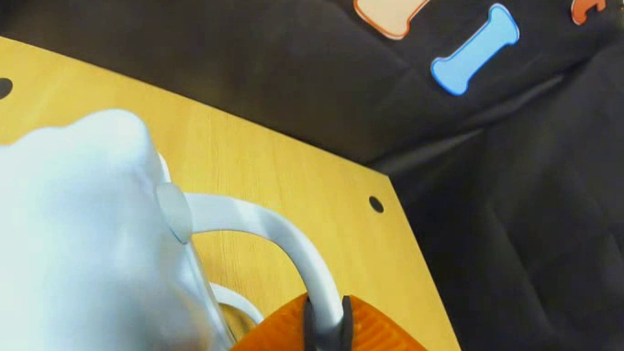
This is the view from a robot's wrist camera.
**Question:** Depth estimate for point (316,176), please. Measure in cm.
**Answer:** 63.4

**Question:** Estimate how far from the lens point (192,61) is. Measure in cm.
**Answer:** 46.3

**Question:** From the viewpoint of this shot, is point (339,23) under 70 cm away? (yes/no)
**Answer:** yes

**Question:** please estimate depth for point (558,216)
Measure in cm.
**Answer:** 69.5

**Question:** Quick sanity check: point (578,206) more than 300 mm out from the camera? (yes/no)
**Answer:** yes

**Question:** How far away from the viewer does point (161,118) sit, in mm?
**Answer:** 458

